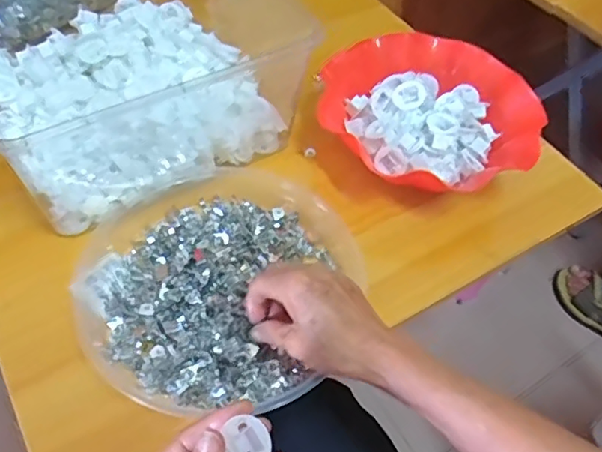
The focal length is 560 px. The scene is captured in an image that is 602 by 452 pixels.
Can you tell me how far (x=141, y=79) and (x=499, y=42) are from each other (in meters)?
1.32

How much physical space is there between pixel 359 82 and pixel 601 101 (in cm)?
82.5

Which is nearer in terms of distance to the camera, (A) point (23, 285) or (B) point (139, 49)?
(A) point (23, 285)

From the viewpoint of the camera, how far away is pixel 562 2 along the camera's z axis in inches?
33.73

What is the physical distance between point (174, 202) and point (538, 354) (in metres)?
0.85

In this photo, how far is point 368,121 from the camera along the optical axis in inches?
23.64

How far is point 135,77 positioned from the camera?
0.59 meters

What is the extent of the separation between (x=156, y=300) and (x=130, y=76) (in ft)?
0.83

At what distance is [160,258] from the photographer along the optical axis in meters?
0.50

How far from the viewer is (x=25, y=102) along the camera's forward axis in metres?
0.56

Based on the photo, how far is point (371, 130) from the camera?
1.909 feet

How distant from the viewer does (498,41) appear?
1.62 meters

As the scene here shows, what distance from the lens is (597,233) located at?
3.997 ft

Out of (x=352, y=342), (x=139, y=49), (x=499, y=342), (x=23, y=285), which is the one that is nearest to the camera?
(x=352, y=342)

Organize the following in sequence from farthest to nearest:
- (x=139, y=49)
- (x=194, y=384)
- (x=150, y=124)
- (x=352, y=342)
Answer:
1. (x=139, y=49)
2. (x=150, y=124)
3. (x=194, y=384)
4. (x=352, y=342)

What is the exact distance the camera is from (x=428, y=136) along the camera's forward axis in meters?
0.57

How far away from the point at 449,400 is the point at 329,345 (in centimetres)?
8.7

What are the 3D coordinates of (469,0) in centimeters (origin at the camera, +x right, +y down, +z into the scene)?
(46.6, -62.3, 155.9)

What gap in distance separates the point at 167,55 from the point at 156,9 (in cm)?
7.3

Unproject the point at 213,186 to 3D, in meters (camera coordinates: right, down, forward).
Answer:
(-0.085, -0.039, 0.549)

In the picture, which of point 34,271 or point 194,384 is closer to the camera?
point 194,384

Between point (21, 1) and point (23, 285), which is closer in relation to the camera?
point (23, 285)

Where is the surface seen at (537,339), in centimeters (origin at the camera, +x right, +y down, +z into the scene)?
(46.3, 22.2, 110.9)
